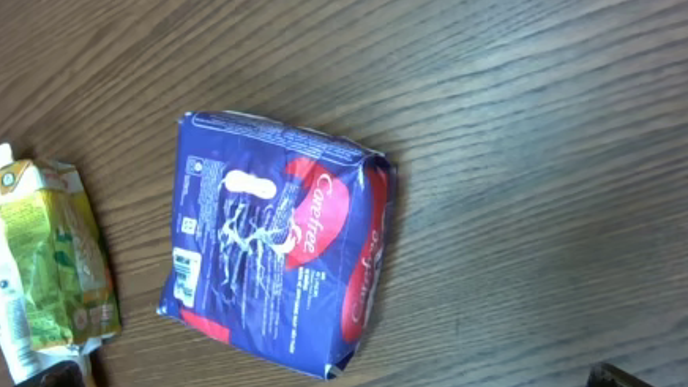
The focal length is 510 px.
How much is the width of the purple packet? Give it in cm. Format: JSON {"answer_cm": 12.1}
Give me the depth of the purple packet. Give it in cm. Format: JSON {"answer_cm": 26.6}
